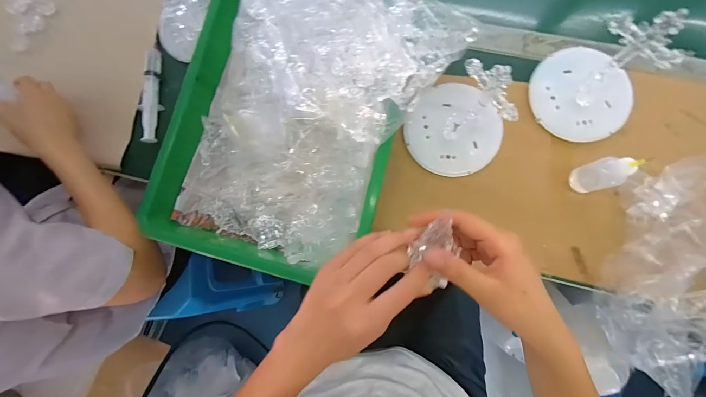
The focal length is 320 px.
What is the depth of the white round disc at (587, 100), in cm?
42.8
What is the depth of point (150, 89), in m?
0.471
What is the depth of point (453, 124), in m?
0.427
